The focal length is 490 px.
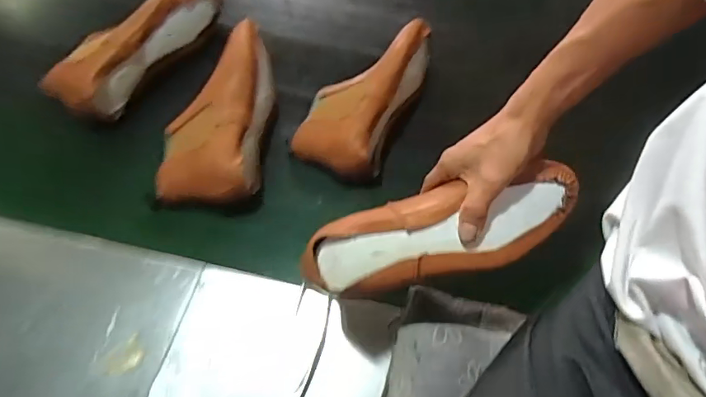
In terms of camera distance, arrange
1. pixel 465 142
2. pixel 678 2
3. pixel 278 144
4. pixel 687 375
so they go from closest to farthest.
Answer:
pixel 687 375 → pixel 678 2 → pixel 465 142 → pixel 278 144

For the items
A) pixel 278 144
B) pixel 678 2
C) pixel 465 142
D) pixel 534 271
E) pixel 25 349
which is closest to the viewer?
pixel 678 2

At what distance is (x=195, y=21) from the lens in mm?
868

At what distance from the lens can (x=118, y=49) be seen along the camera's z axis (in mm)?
797

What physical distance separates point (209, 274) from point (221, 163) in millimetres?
147

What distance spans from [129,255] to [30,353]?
0.154 m

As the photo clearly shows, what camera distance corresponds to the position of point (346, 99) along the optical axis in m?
0.737

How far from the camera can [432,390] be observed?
1.638 ft

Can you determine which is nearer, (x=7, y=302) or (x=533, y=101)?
(x=533, y=101)

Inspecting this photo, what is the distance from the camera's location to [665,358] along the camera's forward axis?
1.025 feet

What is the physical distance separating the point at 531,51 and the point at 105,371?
80.4 centimetres

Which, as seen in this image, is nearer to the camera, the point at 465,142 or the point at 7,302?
the point at 465,142

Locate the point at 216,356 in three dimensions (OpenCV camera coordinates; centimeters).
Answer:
(-15.9, 19.2, 61.4)

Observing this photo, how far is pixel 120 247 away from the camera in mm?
698

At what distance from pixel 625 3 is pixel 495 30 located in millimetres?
534

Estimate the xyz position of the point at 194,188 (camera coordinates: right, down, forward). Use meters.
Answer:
(-0.205, -0.011, 0.698)

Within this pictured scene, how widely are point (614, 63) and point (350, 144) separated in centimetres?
37.0

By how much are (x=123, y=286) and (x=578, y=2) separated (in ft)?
2.831

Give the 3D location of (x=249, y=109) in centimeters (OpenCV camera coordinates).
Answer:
(-13.7, -12.2, 72.0)

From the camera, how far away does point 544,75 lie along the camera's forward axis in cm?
42.9

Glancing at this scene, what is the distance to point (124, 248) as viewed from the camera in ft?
2.286

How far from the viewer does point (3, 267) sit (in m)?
0.709

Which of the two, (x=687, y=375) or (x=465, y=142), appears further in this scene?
(x=465, y=142)
